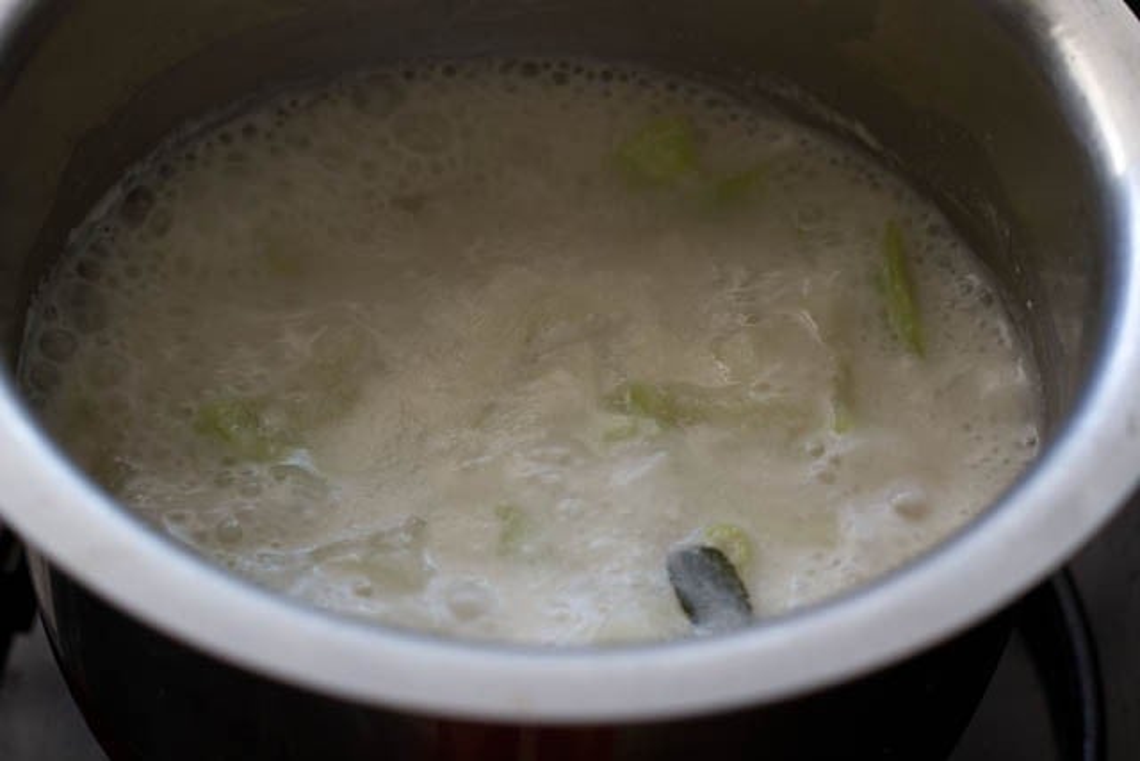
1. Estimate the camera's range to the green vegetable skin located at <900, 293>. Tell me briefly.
The depth of the green vegetable skin located at <900, 293> is 402 millimeters.
